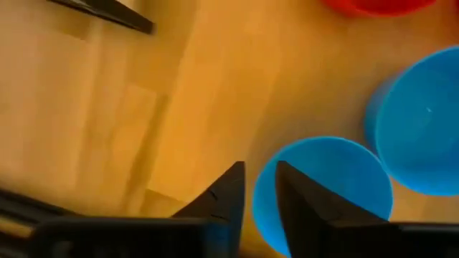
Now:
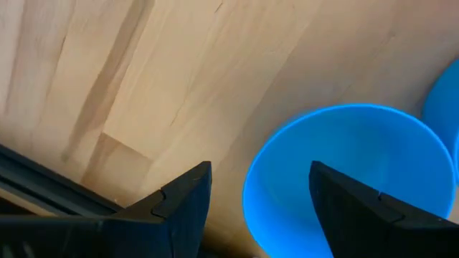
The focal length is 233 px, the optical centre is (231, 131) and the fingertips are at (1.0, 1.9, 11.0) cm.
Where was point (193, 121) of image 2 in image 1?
[209, 167]
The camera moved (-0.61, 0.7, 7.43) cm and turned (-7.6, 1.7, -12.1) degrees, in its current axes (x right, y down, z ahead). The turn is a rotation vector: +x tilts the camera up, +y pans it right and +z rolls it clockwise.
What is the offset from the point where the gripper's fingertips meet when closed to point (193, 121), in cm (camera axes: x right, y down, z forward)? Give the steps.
Match in image 1: (209, 167)
Lens distortion: small
Without the rotation = (209, 167) rotated by (7.6, -1.7, 12.1) degrees = (199, 130)
Disparity in y = 130 - 121 = 9 px, too small to triangulate
Estimated depth ≈ 17.7 cm
Right of the camera = (x - centre x) × depth / focal length = (193 - 231) × 17.7 / 233 = -2.9 cm
Down from the camera = (y - centre y) × depth / focal length = (121 - 131) × 17.7 / 233 = -0.8 cm
Offset = (right, down, depth) - fingertips = (-2.9, -0.8, 17.7) - (1.0, 1.9, 11.0) = (-3.9, -2.7, 6.7) cm
Between the fingers? no
